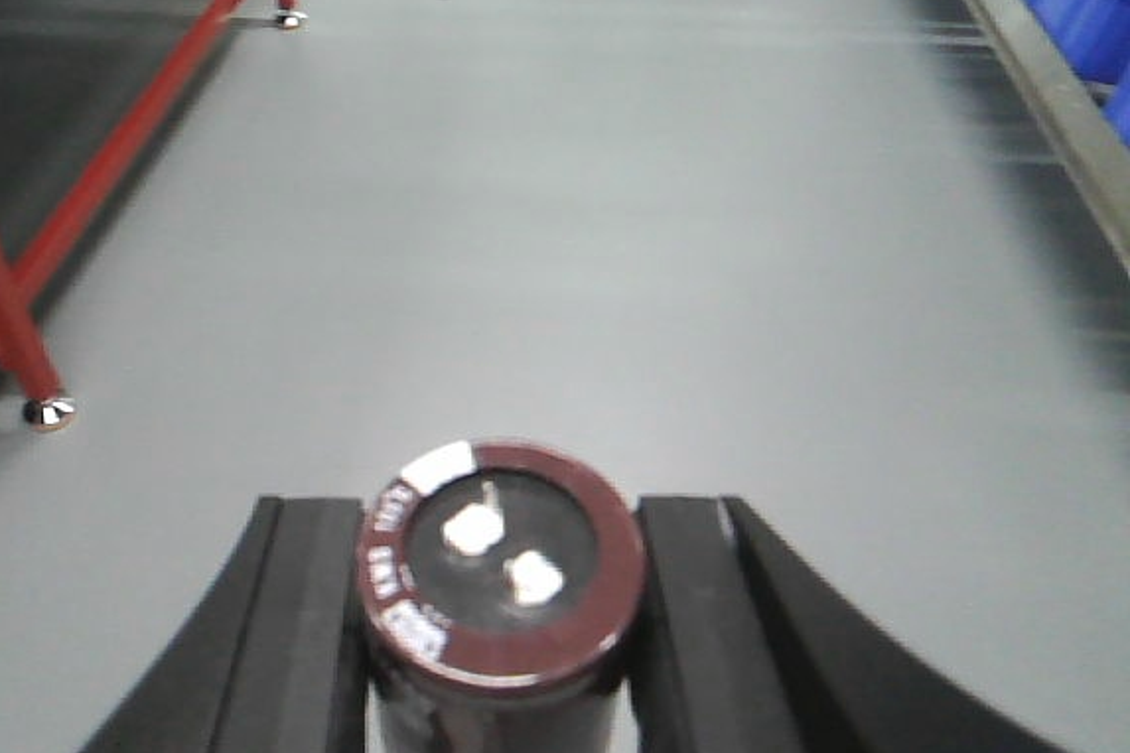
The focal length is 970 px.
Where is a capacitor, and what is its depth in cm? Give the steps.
Pixel: (501, 552)
Endpoints: (367, 624), (630, 624)
Apparent size = 630 - 367 = 263 px
Actual size ≈ 3.0 cm
Distance = focal length × actual size / apparent size = 970 × 3.0 / 263 = 11.1 cm
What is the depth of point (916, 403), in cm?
153.2
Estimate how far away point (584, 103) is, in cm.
214.1
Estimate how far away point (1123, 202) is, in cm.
134.9
